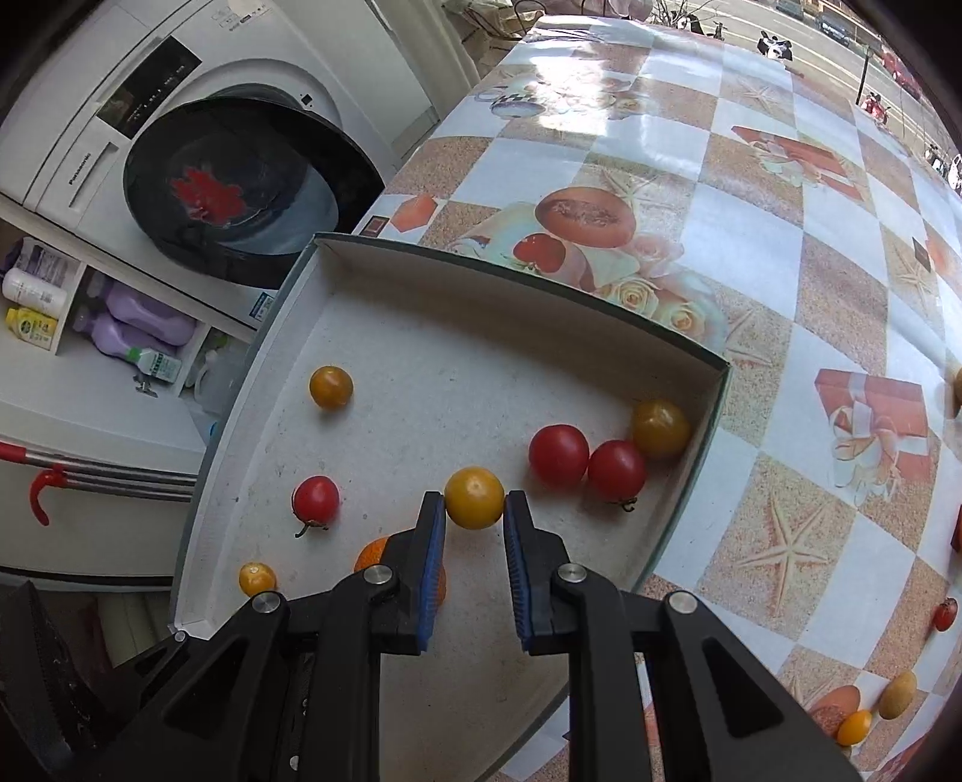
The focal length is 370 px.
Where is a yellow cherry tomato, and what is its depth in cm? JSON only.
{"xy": [472, 492], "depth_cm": 12.1}
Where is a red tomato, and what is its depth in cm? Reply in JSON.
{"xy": [559, 452], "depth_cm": 12.4}
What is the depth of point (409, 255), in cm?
15.7
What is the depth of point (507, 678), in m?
0.126
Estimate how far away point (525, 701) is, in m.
0.121
